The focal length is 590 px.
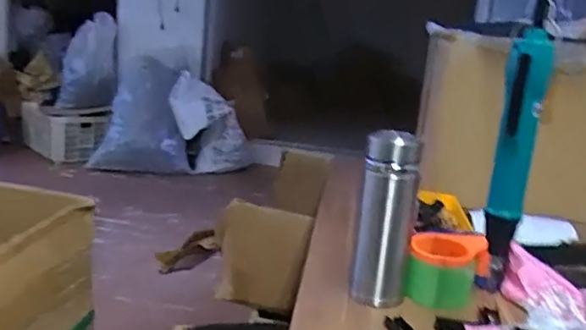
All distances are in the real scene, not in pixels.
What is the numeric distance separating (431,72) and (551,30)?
0.647 metres

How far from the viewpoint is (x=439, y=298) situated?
75.7cm

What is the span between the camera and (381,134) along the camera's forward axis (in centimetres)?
70.7

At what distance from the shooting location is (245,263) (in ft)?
5.050

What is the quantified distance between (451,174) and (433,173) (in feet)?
0.130

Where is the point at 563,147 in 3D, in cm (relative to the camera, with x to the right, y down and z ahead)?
(51.8, -3.3, 113.4)

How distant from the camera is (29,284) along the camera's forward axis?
62.3 cm

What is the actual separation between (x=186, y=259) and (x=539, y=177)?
984 millimetres

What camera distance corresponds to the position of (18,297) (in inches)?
23.93

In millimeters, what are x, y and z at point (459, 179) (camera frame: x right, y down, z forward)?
(359, 32, 1277)

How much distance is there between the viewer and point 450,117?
1207mm

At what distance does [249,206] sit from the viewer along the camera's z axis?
1.519 meters

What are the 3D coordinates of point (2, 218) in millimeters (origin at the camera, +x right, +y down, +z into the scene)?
(-402, 74, 820)

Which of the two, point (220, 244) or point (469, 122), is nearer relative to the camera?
point (469, 122)

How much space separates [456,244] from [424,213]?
0.243m

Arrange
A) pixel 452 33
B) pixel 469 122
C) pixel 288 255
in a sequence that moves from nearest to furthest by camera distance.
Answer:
pixel 452 33 < pixel 469 122 < pixel 288 255

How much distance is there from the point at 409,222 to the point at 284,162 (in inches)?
42.65

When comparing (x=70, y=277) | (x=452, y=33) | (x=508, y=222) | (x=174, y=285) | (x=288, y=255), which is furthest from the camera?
(x=174, y=285)

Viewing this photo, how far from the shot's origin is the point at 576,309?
0.691 m

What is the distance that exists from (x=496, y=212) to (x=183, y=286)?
1.717 m

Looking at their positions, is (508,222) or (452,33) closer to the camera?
(508,222)

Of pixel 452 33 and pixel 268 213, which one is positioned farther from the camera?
pixel 268 213

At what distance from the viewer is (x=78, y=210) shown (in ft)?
2.402
